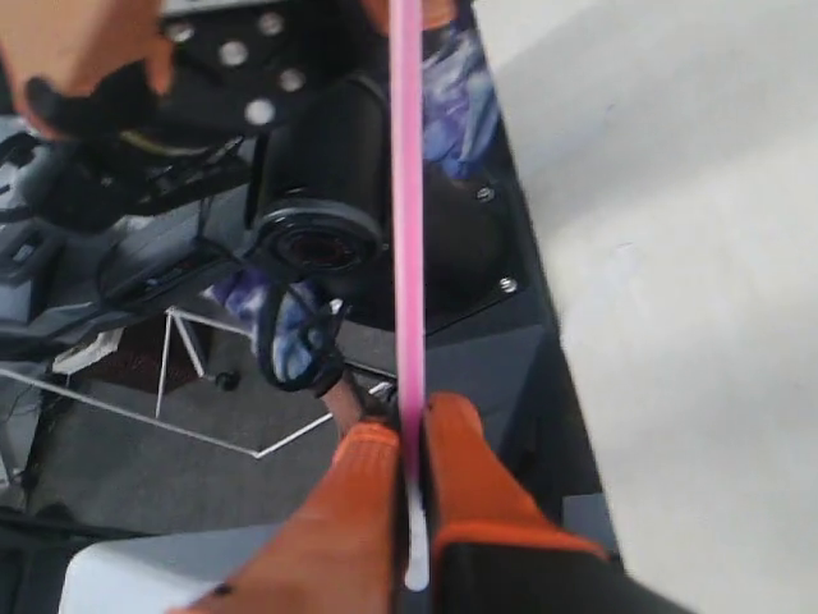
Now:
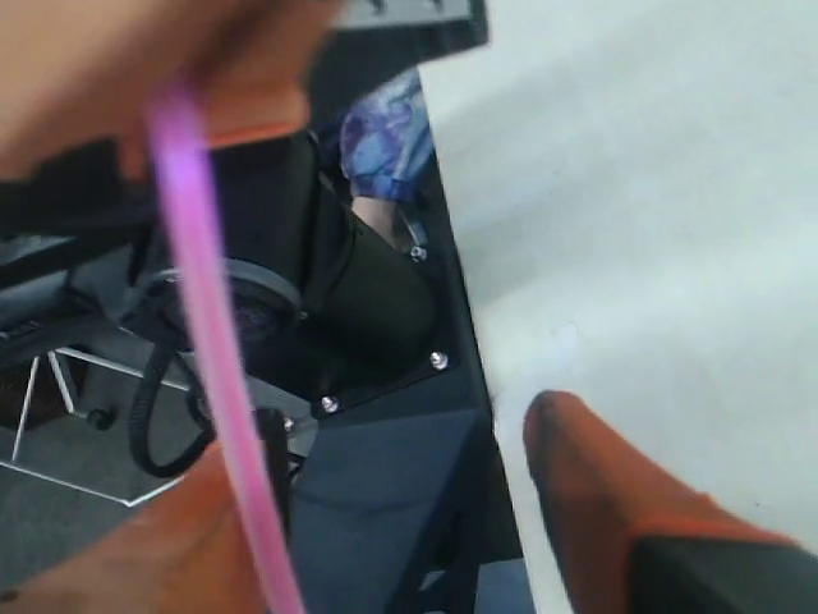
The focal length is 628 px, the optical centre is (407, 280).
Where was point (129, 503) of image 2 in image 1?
[257, 454]
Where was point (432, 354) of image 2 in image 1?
[502, 280]
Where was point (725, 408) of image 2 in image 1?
[766, 304]
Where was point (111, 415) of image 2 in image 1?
[236, 377]
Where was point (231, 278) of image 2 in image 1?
[324, 216]
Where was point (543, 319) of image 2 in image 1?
[602, 241]
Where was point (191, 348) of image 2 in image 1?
[300, 278]
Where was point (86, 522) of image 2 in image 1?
[221, 473]
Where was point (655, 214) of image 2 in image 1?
[705, 136]
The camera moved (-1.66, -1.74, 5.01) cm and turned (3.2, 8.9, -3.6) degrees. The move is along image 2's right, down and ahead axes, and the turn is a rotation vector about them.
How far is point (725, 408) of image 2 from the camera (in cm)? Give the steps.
Match in image 1: (766, 304)
Lens distortion: small
Corrected for the turn = (766, 304) rotated by (-3.2, -8.9, 3.6) degrees = (644, 354)
Disparity in x = 644 - 725 = -81 px
Pixels from centre = 644 - 407 = 237 px
Depth = (focal length * move right - pixels from centre * move ahead) / disparity = (628 * (-1.66) - 237 * 5.01) / (-81) = (-1042.48 - 1187.37) / (-81) = -2229.85 / (-81) = 27.5 cm
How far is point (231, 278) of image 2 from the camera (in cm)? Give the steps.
Match in image 1: (324, 216)
Lens distortion: small
Corrected for the turn = (324, 216) rotated by (-3.2, -8.9, 3.6) degrees = (226, 241)
Disparity in y = 241 - 278 = -37 px
Pixels from centre = 241 - 280 = -39 px
Depth = (focal length * move down - pixels from centre * move ahead) / disparity = (628 * (-1.74) - (-39) * 5.01) / (-37) = (-1092.72 - (-195.39)) / (-37) = -897.33 / (-37) = 24.3 cm
